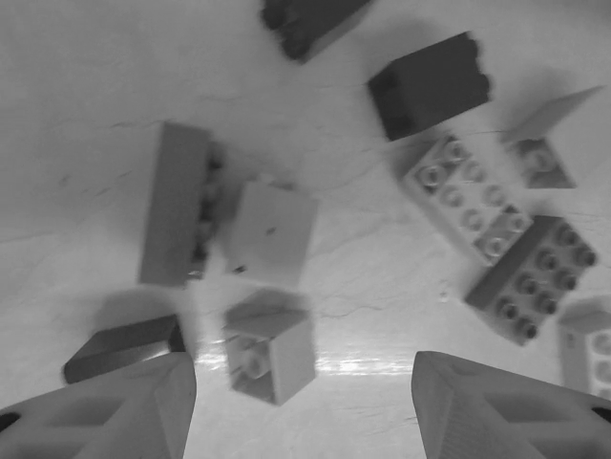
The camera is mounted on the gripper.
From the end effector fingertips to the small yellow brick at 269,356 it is 7.4 cm.
